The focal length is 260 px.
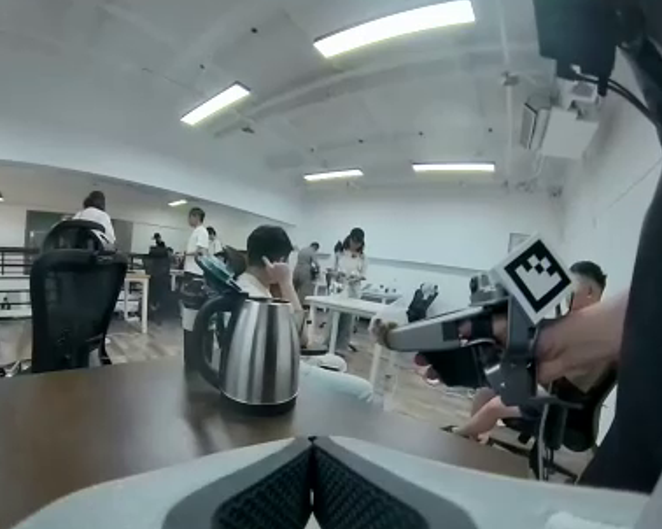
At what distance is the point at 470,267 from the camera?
15.842 ft

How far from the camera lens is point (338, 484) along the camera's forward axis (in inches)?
2.93

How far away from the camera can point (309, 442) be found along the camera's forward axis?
0.09 metres

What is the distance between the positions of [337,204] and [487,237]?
3235mm

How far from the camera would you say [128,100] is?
3.18 metres

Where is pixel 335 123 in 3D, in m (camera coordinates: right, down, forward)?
(0.086, -2.265, 4.098)

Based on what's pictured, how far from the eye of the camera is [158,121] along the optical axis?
12.026ft

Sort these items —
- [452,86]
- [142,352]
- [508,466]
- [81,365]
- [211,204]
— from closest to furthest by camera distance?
[508,466] → [81,365] → [142,352] → [452,86] → [211,204]

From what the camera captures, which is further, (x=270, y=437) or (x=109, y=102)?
(x=109, y=102)

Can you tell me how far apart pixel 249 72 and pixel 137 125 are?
1.96 m

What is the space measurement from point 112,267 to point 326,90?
11.579 ft

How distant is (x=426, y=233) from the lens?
206.61 inches

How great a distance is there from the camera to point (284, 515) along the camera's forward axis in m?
0.07

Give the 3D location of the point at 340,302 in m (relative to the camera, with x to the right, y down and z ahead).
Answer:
(0.103, 0.392, 2.747)

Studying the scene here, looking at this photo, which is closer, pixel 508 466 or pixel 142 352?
pixel 508 466

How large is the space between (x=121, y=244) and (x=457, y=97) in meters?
5.64

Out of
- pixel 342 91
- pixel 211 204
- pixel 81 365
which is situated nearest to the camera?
pixel 81 365

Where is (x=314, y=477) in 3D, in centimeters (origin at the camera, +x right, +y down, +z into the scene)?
(-0.6, 8.6, 8.6)

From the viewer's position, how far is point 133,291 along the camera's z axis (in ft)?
11.78

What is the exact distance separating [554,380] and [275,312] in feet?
1.37

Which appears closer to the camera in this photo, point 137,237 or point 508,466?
point 508,466

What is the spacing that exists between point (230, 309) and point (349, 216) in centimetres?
559.5

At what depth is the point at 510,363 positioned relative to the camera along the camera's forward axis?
218mm
